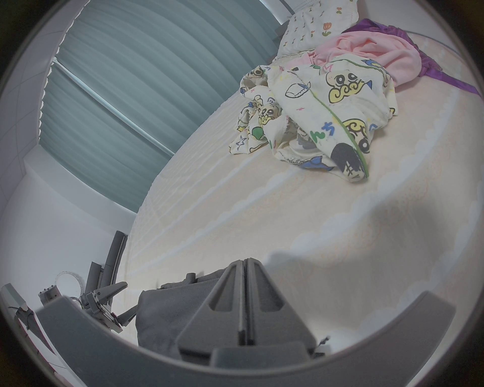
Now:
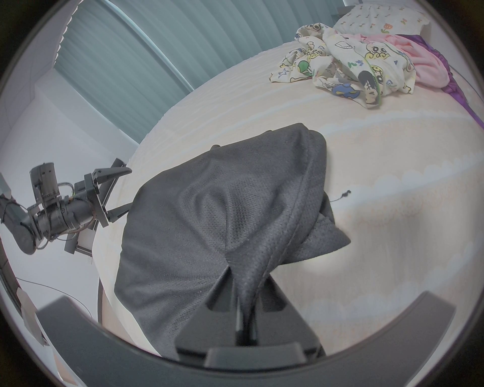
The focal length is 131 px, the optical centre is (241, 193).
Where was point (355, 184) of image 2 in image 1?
[334, 329]
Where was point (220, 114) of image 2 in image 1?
[192, 205]
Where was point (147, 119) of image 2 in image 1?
[138, 188]
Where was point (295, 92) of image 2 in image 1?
[257, 172]
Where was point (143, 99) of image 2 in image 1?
[130, 171]
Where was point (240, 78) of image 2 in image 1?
[207, 145]
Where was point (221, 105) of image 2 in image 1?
[192, 189]
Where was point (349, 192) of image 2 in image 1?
[328, 338]
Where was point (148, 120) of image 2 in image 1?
[139, 189]
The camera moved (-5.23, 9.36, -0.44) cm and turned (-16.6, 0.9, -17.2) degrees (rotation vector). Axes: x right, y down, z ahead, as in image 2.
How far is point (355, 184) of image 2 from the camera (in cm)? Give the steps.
Same point in image 1: (334, 329)
Lens distortion: too large to triangulate
Depth ~ 8.0 cm
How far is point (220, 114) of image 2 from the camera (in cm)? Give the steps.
Same point in image 1: (192, 205)
Lens distortion: too large to triangulate
Depth ~ 26.2 cm
